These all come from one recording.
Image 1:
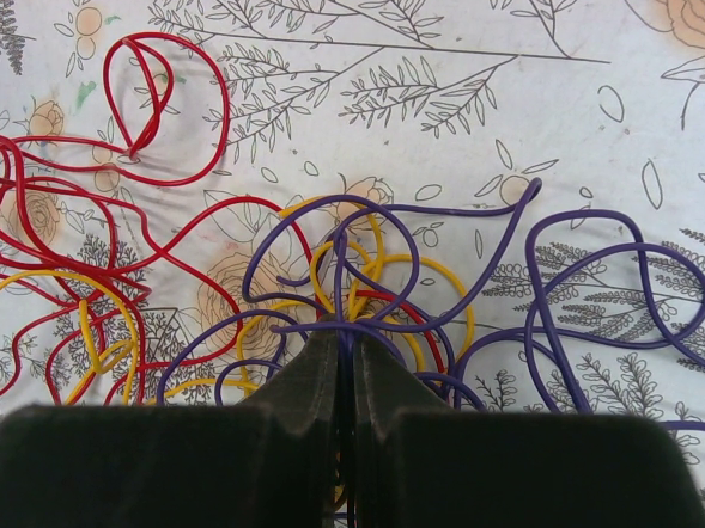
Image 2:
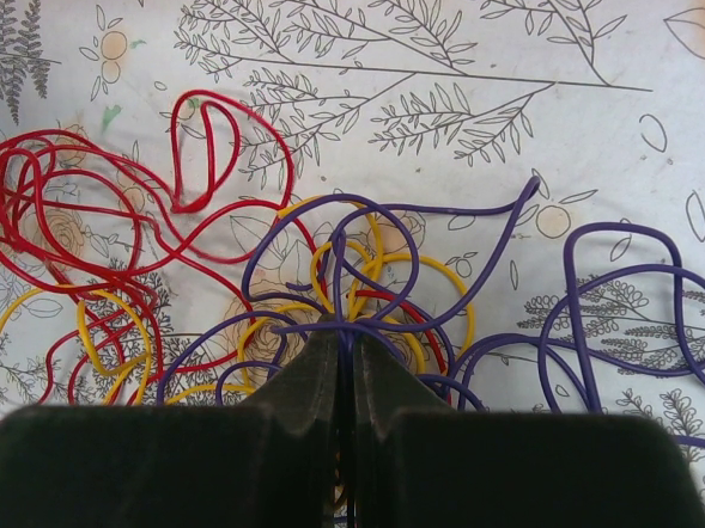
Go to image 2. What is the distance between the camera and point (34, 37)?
Estimated at 19.4 cm.
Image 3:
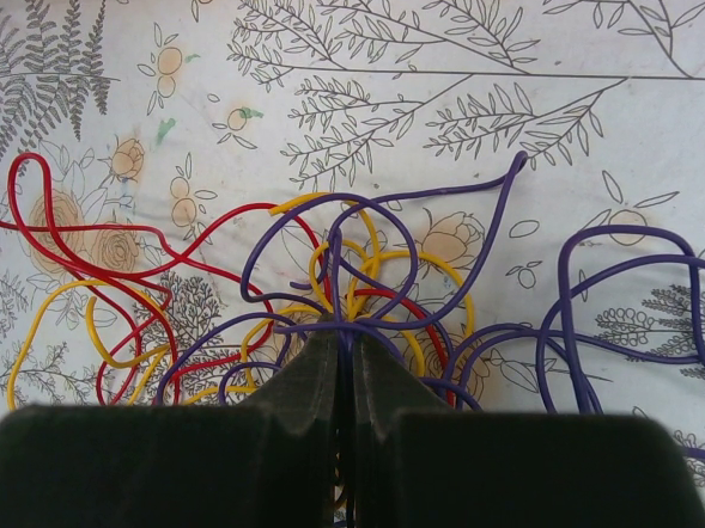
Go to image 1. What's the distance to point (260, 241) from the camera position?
The camera is 16.3 cm from point (260, 241).
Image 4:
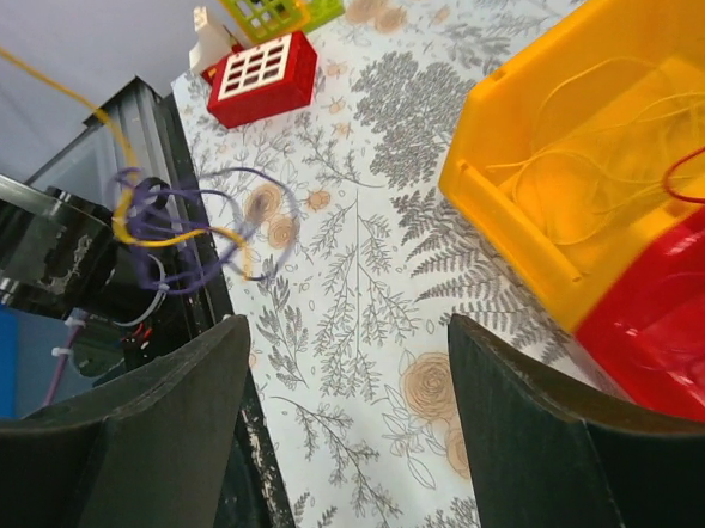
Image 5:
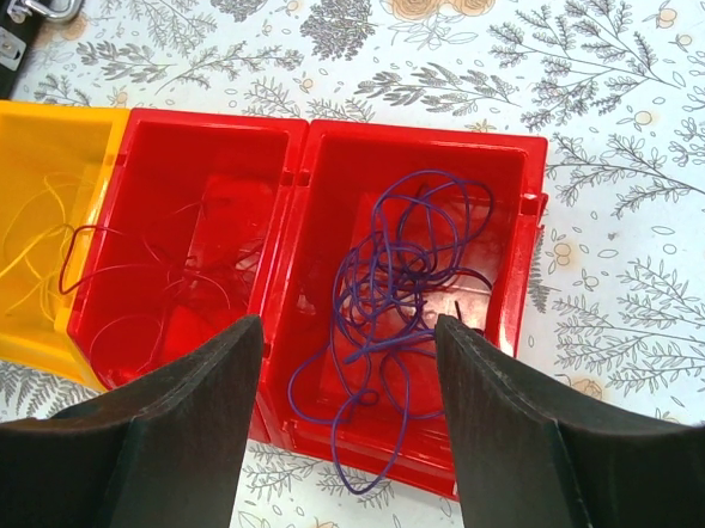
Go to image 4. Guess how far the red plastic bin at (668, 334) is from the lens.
It's roughly 22.7 cm from the lens.
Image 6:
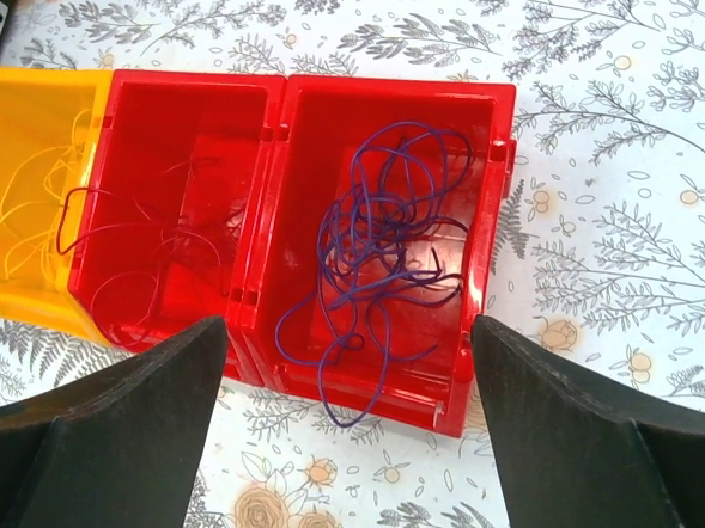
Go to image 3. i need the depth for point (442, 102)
Estimated at 14.1 cm.
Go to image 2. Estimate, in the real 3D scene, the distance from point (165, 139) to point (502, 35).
12.2 cm or so.
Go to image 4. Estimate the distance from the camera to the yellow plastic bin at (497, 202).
I'd estimate 25.4 cm.
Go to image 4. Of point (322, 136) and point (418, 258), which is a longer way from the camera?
Point (322, 136) lies farther out.
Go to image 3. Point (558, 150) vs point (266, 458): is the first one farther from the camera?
yes
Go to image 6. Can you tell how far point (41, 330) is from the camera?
Roughly 38.6 cm from the viewpoint.
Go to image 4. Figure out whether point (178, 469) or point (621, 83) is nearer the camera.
Point (178, 469), I think.
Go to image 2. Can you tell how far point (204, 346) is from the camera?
Maybe 17.4 cm.
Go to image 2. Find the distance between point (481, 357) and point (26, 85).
Looks like 21.3 cm.
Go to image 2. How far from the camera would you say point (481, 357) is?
The camera is 14.1 cm from point (481, 357).
